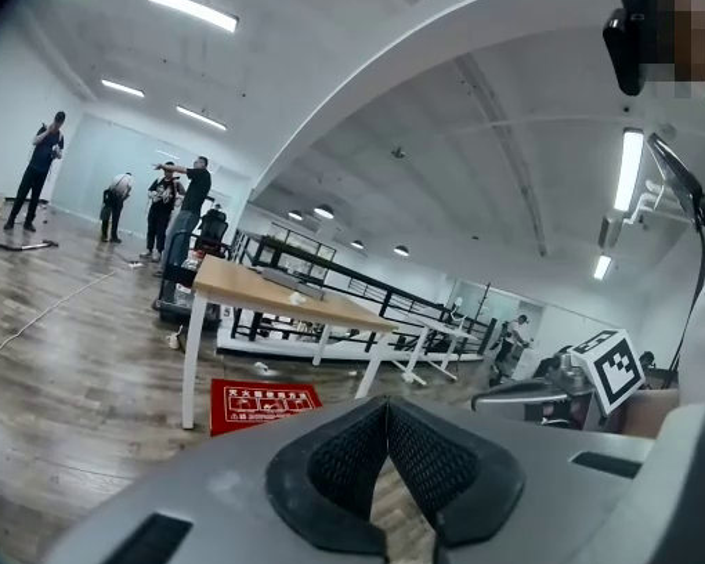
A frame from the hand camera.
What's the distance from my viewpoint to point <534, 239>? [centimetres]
394 cm.
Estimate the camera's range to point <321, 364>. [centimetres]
211 cm.
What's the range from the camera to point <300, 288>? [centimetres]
140 cm.
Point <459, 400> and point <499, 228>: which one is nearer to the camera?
Point <459, 400>.
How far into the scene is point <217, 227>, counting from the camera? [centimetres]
380 cm.
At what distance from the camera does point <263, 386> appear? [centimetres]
72 cm.
